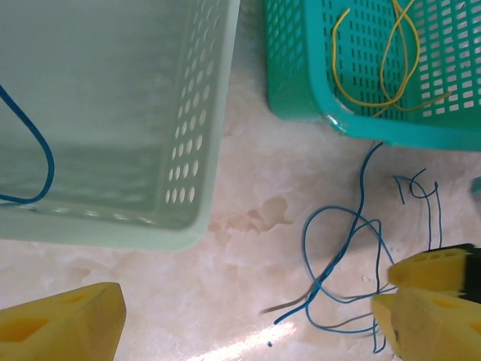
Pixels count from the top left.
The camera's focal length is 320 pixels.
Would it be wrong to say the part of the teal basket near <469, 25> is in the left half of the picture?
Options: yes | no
yes
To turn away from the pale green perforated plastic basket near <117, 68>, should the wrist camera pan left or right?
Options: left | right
right
